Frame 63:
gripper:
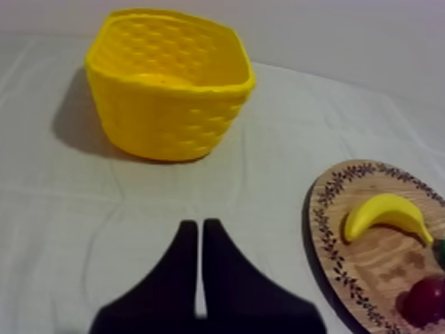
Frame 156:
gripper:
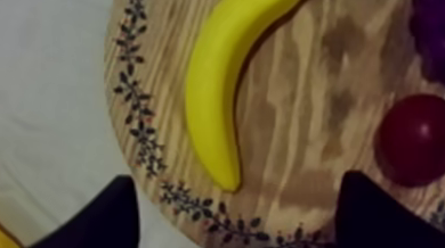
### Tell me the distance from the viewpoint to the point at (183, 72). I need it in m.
0.320 meters

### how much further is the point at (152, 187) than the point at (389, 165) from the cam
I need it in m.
0.059 meters

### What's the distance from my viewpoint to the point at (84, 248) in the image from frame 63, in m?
0.295 meters

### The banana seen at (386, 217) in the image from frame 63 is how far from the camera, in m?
0.409 meters

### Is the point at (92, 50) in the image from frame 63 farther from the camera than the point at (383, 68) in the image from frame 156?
yes

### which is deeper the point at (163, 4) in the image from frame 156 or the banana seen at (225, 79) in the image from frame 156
the point at (163, 4) in the image from frame 156

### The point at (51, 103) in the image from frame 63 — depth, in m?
0.442 meters

